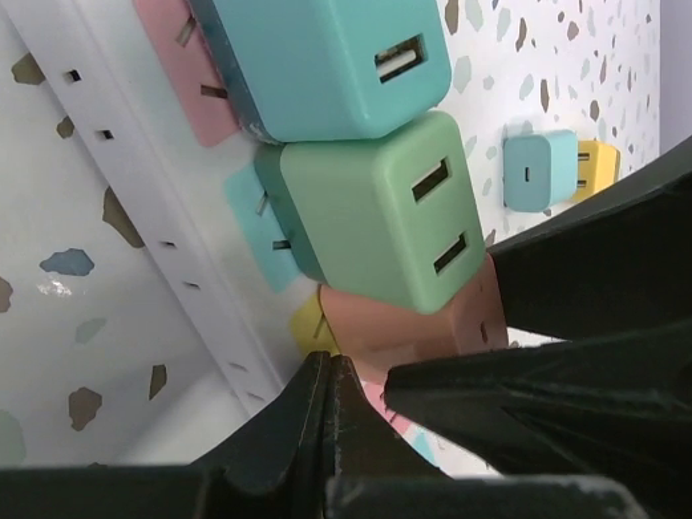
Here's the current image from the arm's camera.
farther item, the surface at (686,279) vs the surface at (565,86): The surface at (565,86).
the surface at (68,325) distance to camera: 0.129 m.
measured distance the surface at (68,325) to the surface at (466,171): 0.103 m.
